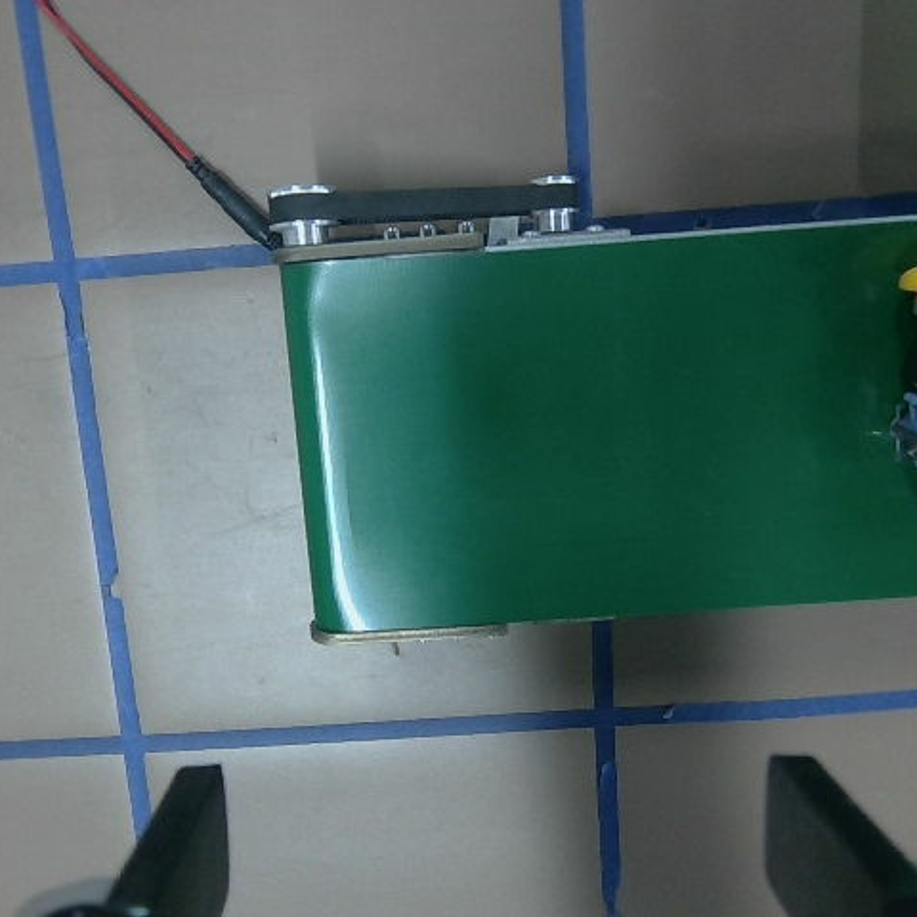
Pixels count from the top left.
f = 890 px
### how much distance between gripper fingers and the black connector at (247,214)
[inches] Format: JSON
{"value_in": 12}

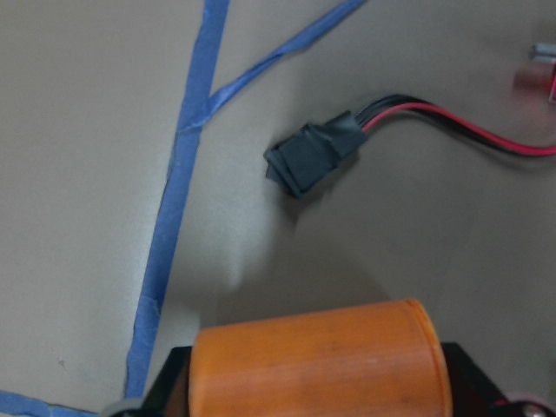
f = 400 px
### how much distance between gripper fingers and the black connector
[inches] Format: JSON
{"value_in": 3}

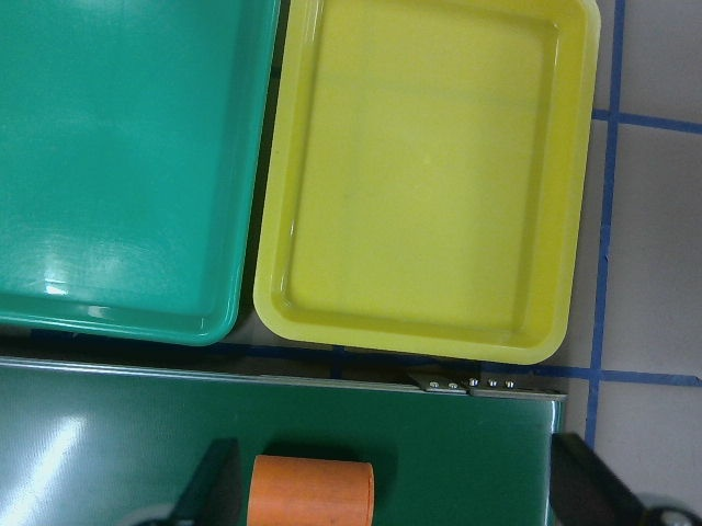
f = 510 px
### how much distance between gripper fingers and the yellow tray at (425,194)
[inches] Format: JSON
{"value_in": 12}

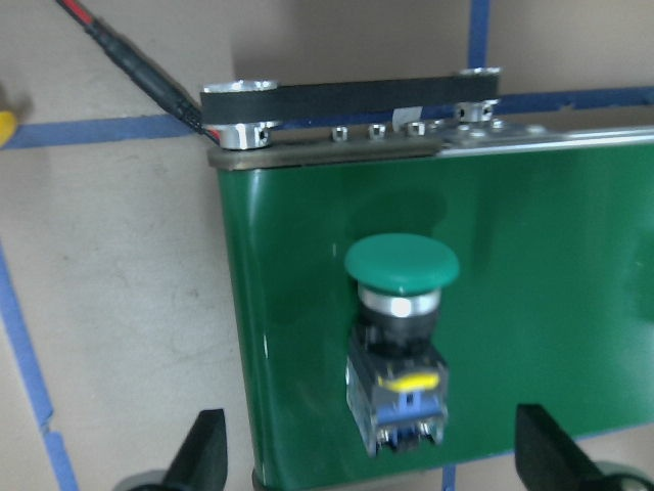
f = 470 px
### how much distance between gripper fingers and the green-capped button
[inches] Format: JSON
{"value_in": 2}

